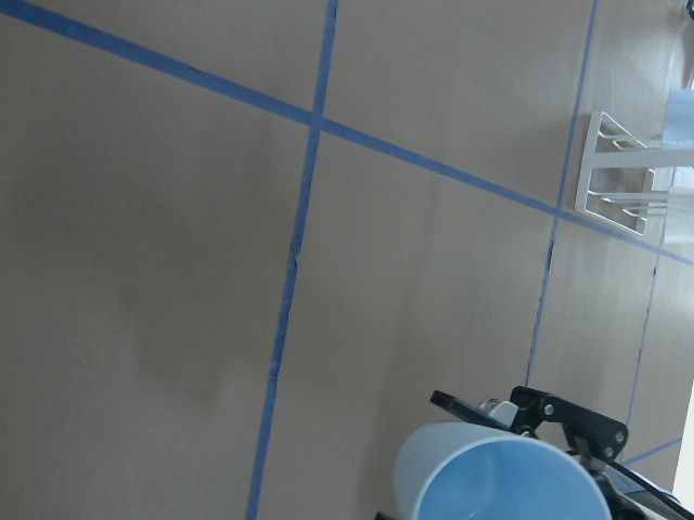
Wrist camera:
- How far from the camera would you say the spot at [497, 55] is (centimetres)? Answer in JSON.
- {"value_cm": 51.4}
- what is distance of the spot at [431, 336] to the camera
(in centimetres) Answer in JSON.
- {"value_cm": 50.4}
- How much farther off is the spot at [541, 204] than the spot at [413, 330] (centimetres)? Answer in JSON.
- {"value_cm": 12.6}
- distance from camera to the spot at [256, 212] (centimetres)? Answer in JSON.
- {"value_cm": 35.5}
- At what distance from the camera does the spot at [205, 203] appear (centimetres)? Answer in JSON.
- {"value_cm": 32.9}
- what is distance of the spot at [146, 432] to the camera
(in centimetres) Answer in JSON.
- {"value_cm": 32.4}
